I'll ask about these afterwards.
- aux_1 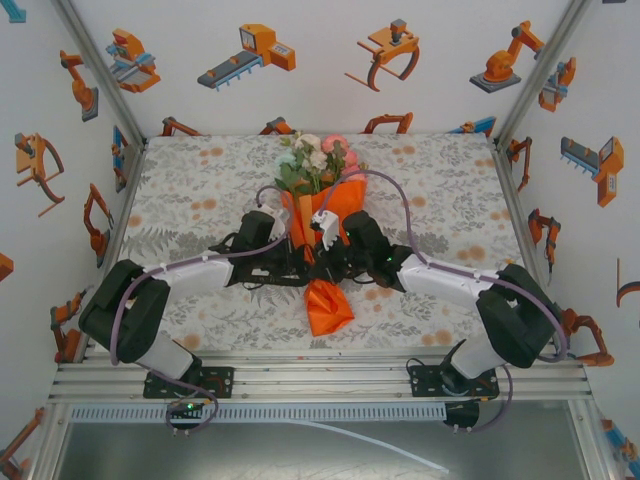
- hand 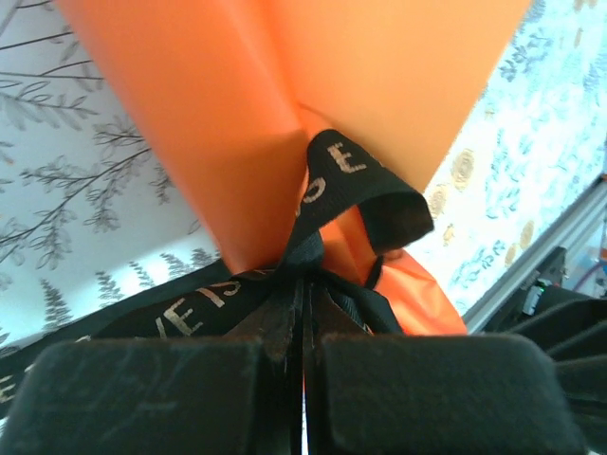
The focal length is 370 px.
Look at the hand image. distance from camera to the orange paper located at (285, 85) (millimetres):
102
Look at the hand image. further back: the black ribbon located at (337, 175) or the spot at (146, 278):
spot at (146, 278)
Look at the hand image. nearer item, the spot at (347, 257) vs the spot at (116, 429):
spot at (116, 429)
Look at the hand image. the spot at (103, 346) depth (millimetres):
39
